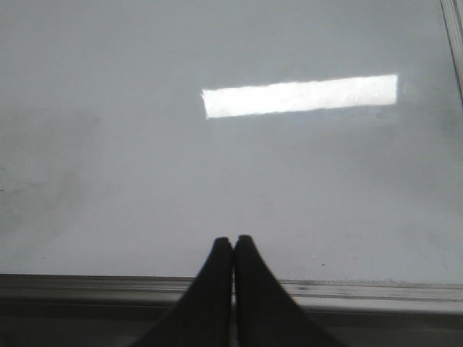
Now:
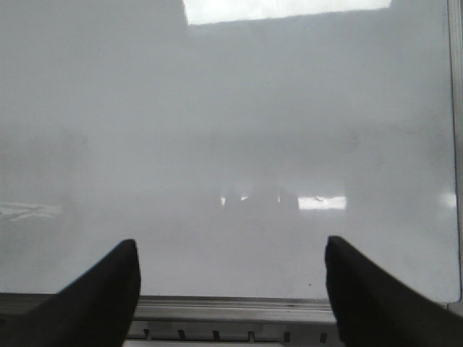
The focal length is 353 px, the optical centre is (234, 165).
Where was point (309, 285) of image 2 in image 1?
[323, 265]
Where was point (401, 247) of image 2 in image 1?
[423, 223]
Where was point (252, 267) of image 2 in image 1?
[258, 244]
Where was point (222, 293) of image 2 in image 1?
hidden
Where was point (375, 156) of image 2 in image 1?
[386, 131]
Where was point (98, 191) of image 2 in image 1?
[104, 167]
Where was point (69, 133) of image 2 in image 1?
[83, 113]
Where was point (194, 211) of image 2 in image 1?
[199, 186]
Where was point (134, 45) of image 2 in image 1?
[153, 39]
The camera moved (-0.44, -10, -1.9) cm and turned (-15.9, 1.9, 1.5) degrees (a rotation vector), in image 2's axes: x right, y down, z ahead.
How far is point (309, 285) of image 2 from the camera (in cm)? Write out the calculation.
Same point in image 1: (323, 265)
Lens distortion: small
Without the rotation = (323, 265) rotated by (15.9, -1.9, -1.5) degrees = (309, 162)
Shift in y = 162 - 285 = -123 px
Pixels from centre = 162 - 165 = -3 px
Depth = (focal length · move down - pixels from centre · move ahead) / shift = (353 · (-10) - (-3) · (-1.9)) / (-123) = (-3530 - 5.7) / (-123) = -3535.7 / (-123) = 28.7 cm
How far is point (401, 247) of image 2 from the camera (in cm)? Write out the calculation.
Same point in image 1: (423, 223)
Lens distortion: small
Without the rotation = (423, 223) rotated by (15.9, -1.9, -1.5) degrees = (407, 119)
Shift in y = 119 - 247 = -128 px
Pixels from centre = 119 - 165 = -46 px
Depth = (focal length · move down - pixels from centre · move ahead) / shift = (353 · (-10) - (-46) · (-1.9)) / (-128) = (-3530 - 87.4) / (-128) = -3617.4 / (-128) = 28.3 cm
